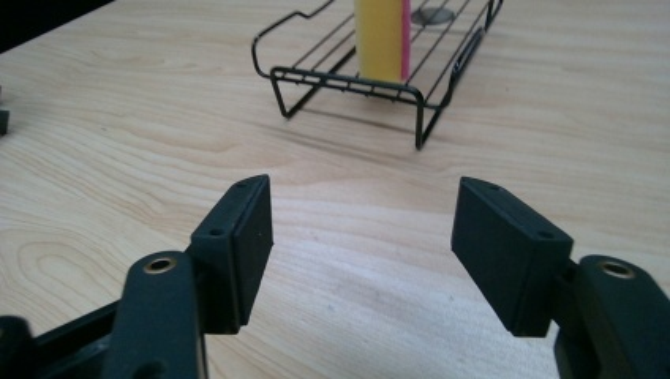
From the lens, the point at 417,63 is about 0.302 meters away.
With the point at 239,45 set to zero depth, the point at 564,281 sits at -0.314 meters.
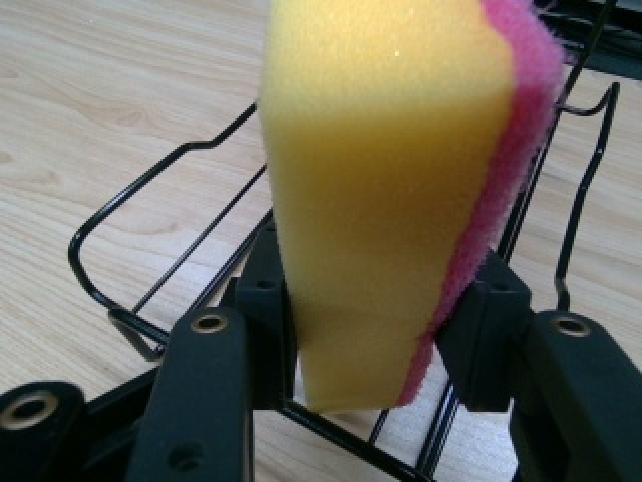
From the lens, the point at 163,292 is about 0.194 meters away.
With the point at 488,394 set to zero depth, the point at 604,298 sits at 0.105 meters.
